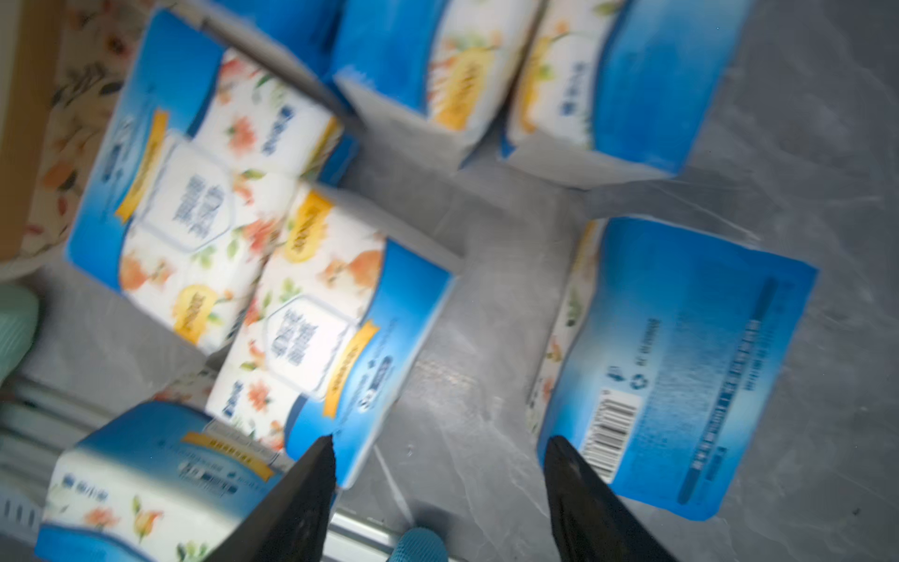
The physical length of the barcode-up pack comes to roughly 12.7 cm.
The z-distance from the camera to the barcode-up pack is 15.0 cm.
